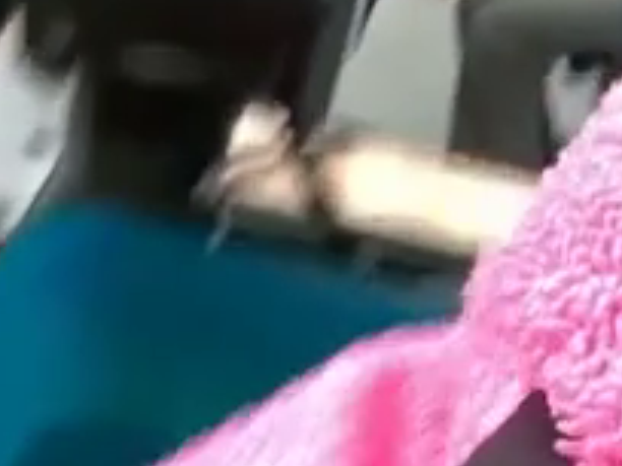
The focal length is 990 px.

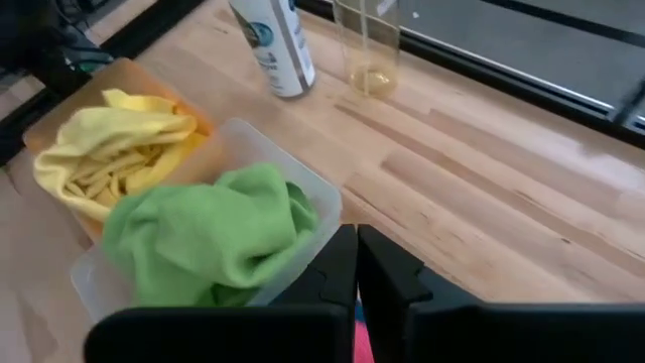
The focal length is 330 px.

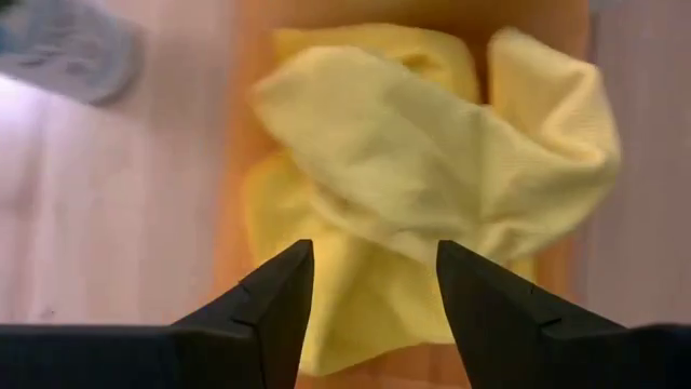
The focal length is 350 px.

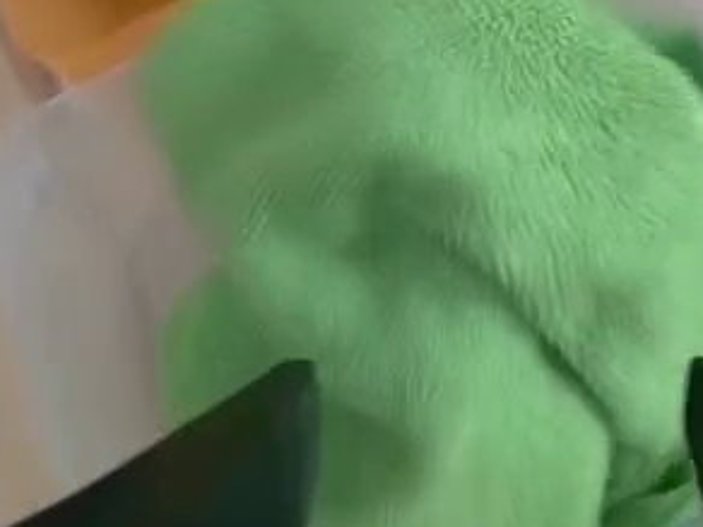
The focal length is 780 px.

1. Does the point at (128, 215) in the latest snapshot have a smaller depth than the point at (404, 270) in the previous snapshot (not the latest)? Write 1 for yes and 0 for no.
0
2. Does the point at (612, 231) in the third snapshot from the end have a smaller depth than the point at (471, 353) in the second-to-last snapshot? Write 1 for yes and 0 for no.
0
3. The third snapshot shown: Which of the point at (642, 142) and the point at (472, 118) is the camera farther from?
point at (642, 142)
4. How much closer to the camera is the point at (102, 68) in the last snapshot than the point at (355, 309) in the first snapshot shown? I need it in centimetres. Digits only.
5.9
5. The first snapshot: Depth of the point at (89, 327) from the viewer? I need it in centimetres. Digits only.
29.8
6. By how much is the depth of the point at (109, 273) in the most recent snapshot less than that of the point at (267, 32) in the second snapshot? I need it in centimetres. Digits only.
9.7
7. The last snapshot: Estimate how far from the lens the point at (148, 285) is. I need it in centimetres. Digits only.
28.2
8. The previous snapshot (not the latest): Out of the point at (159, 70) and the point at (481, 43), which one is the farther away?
point at (159, 70)
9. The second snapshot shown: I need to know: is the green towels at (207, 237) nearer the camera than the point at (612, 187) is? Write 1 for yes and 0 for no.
1
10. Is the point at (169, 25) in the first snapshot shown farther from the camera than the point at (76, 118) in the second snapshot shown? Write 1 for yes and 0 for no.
0
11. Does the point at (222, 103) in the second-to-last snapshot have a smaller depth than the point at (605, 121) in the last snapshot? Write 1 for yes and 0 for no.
0
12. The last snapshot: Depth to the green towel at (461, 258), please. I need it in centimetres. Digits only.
14.7
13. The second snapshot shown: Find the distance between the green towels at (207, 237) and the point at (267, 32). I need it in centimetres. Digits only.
24.8
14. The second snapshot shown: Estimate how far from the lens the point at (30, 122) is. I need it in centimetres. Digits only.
57.4
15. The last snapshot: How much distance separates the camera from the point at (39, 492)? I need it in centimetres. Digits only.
27.6
